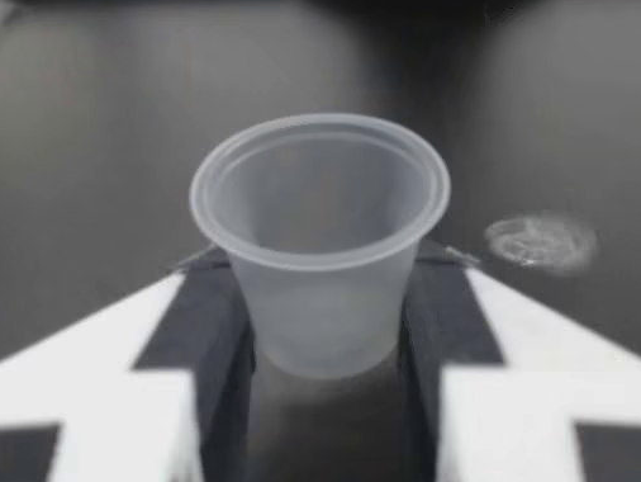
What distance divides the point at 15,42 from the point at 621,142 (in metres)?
0.392

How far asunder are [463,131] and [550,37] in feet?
0.389

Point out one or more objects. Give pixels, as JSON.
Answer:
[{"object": "clear lid", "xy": [539, 241]}]

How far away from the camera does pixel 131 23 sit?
1.814ft

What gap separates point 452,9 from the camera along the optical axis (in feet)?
1.720

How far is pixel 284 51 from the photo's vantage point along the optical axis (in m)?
0.497

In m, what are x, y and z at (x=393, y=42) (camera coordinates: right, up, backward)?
(0.044, 0.121, -0.494)

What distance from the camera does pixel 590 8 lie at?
0.516 meters

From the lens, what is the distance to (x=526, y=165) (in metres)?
0.386

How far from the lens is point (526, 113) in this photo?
422 millimetres

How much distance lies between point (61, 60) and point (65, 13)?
0.076m

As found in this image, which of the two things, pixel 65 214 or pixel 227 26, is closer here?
pixel 65 214

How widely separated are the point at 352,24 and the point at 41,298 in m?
0.276

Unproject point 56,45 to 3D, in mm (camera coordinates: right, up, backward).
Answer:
(-175, 130, -536)

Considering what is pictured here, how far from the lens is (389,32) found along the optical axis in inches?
19.89

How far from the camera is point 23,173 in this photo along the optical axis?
16.59 inches
